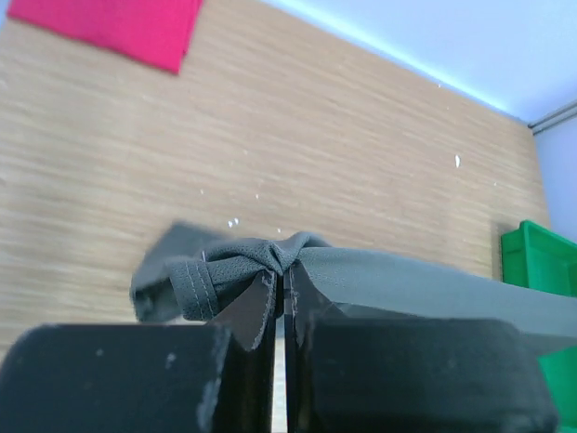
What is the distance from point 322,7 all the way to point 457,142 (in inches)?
15.63

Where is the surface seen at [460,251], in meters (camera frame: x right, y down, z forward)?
(0.330, 0.067, 0.692)

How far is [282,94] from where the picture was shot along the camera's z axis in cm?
61.9

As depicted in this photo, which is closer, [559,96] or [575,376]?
[575,376]

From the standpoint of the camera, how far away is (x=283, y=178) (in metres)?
0.57

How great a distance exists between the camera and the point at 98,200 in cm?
44.5

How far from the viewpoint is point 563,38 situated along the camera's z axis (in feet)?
2.37

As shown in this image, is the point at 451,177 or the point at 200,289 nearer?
the point at 200,289

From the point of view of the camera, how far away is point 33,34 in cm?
47.1

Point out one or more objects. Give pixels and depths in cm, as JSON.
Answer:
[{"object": "bunched hem", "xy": [226, 268], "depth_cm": 13.7}]

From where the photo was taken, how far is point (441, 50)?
775mm

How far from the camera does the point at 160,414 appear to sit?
29 millimetres

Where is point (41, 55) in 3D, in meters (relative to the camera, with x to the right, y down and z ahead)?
(-0.317, -0.207, 0.467)

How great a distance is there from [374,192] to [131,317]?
43.1cm

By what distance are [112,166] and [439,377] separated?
500mm

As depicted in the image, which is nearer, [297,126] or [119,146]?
[119,146]

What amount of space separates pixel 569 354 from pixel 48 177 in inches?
38.26

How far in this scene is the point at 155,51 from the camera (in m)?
0.52
